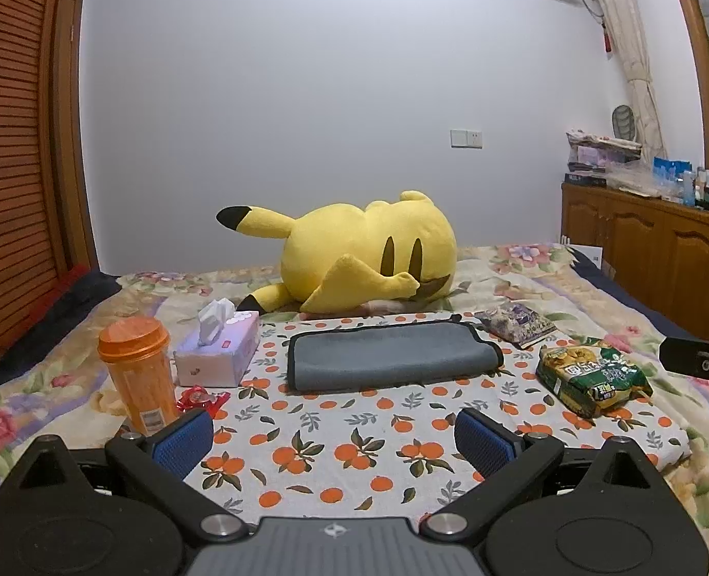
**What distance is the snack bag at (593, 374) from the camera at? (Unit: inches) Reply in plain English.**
The snack bag at (593, 374) is at a depth of 16.5 inches.

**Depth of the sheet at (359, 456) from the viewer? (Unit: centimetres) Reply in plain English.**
The sheet at (359, 456) lies at roughly 36.6 centimetres from the camera.

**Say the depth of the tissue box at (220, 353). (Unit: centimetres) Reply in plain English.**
The range from the camera to the tissue box at (220, 353) is 48.7 centimetres.

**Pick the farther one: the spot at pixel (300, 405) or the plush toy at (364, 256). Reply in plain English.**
From the camera's viewpoint, the farther of the spot at pixel (300, 405) and the plush toy at (364, 256) is the plush toy at (364, 256).

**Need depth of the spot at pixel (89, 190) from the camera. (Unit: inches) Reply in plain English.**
In camera coordinates, the spot at pixel (89, 190) has a depth of 65.6 inches.

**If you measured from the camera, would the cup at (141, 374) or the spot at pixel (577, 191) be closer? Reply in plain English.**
For the cup at (141, 374) versus the spot at pixel (577, 191), closer to the camera is the cup at (141, 374).

